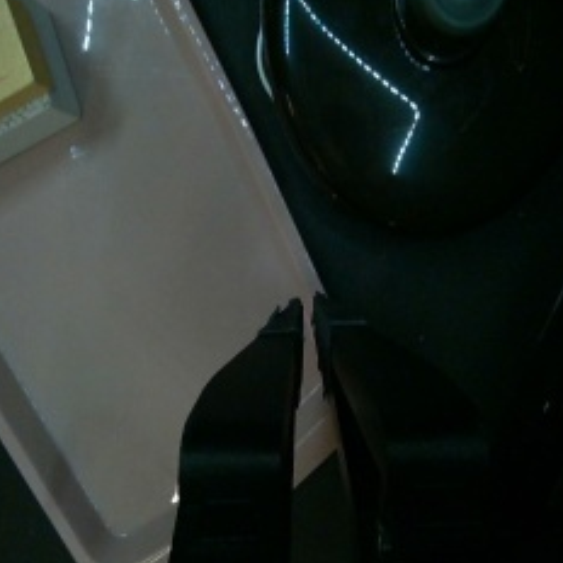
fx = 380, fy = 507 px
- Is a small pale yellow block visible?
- Yes.
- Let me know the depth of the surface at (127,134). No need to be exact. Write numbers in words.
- Sixteen centimetres.
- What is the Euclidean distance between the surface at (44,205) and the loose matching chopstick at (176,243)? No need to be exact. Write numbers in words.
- No loose matching chopstick in view.
